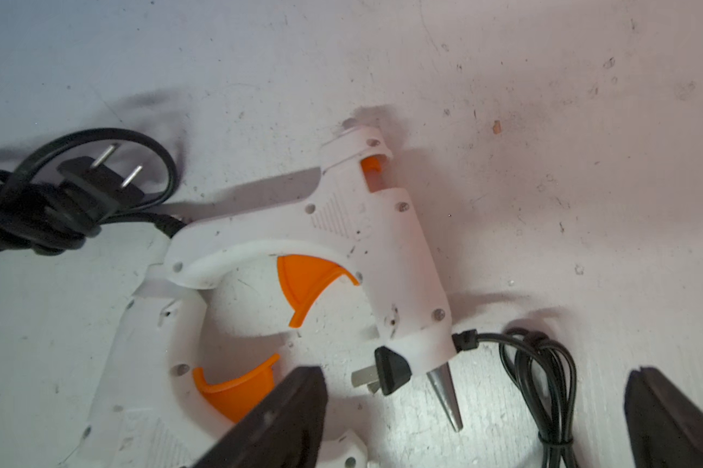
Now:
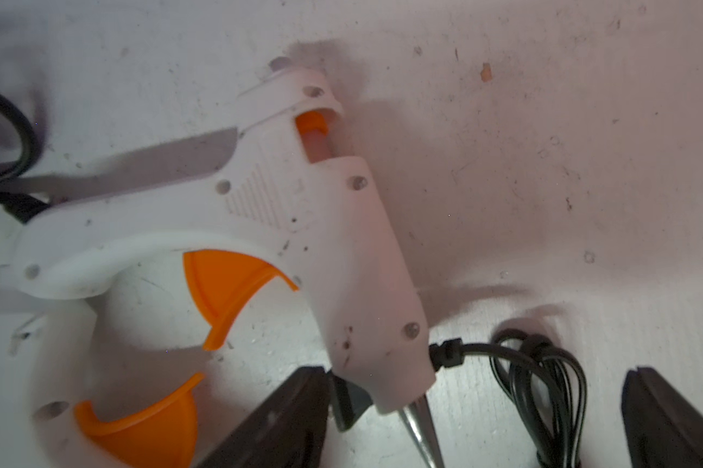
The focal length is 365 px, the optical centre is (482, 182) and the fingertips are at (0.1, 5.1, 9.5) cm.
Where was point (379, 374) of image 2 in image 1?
[415, 344]
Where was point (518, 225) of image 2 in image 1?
[522, 243]
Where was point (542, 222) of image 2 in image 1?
[540, 241]
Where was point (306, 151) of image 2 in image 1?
[367, 183]
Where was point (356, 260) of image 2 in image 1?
[400, 260]
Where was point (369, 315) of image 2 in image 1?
[409, 300]
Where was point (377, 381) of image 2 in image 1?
[413, 350]
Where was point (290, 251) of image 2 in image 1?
[355, 254]
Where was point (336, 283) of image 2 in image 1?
[386, 277]
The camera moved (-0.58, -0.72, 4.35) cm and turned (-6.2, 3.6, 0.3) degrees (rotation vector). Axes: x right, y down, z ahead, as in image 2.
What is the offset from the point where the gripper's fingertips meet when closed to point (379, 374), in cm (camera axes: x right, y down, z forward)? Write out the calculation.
Match in image 1: (415, 344)
Lens distortion: small
Corrected for the turn = (415, 344) rotated by (6.2, -3.6, -0.3) degrees = (395, 301)
Parallax in y = 301 − 374 = -73 px
Pixels from centre = 301 − 182 = 119 px
Depth = (focal length × move down − pixels from centre × move ahead) ÷ parallax = (365 × (-0.72) − 119 × 4.35) ÷ (-73) = (-262.8 − 517.65) ÷ (-73) = -780.45 ÷ (-73) = 10.7 cm
Right of the camera ≈ -3.0 cm
Down from the camera ≈ 5.3 cm
Offset = (right, down, depth) − fingertips = (-3.0, 5.3, 10.7) − (0.1, 5.1, 9.5) = (-3.1, 0.2, 1.2) cm
Between the fingers? maybe
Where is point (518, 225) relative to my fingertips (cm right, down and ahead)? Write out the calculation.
Match in image 1: (522, 243)
Lens distortion: small, but non-square pixels can throw off triangulation
Estimated depth ≈ 14.3 cm
Right of the camera = (x − centre x) × depth ÷ focal length = (518 − 482) × 14.3 ÷ 365 = 1.4 cm
Down from the camera = (y − centre y) × depth ÷ focal length = (225 − 182) × 14.3 ÷ 365 = 1.7 cm
Offset = (right, down, depth) − fingertips = (1.4, 1.7, 14.3) − (0.1, 5.1, 9.5) = (1.3, -3.4, 4.8) cm
Between the fingers? no
